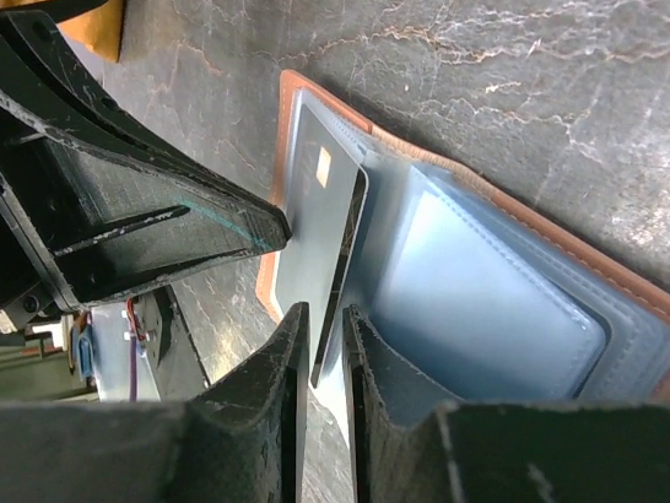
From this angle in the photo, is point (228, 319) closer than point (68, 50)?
No

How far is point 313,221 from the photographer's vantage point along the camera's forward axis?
0.162 meters

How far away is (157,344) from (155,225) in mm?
246

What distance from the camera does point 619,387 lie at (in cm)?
7.8

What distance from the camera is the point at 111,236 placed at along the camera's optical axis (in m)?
0.169

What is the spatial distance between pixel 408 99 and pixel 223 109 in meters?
0.141

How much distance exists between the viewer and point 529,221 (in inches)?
4.11

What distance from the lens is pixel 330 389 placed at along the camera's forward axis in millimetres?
169

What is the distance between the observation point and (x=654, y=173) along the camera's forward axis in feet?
0.278

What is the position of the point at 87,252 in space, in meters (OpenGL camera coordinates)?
(-0.092, 0.000, -0.178)

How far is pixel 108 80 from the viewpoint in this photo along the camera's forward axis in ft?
1.698

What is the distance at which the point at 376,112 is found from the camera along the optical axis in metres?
0.147

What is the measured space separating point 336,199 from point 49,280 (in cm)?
11.0

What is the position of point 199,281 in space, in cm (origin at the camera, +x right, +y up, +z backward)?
(-8.9, -2.0, -31.3)

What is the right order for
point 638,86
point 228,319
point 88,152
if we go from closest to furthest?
1. point 638,86
2. point 88,152
3. point 228,319

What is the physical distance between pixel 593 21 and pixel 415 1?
52 millimetres

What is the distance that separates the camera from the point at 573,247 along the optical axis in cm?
9.6

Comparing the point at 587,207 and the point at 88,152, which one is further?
the point at 88,152

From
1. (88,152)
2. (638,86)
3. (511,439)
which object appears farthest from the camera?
(88,152)

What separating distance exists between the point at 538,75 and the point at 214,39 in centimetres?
19.8

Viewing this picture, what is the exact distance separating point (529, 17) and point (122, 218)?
0.471 ft

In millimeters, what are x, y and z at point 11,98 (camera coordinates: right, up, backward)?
(-98, 46, -144)

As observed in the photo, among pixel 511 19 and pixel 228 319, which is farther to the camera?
pixel 228 319
